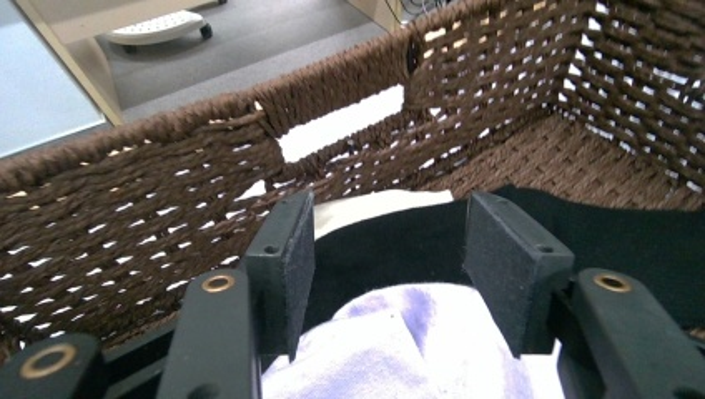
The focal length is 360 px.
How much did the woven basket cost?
Can't tell from the photo.
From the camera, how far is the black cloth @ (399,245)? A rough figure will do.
Maybe 195 millimetres.
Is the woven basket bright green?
No, it's brown.
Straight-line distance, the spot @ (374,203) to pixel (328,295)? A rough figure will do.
My estimate is 61 millimetres.
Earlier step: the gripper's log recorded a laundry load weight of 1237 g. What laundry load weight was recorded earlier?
1237 g
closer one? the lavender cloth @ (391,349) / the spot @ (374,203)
That's the lavender cloth.
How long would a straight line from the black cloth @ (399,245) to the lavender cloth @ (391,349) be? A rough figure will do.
My estimate is 61 millimetres.
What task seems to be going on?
Picking up cloth from a basket.
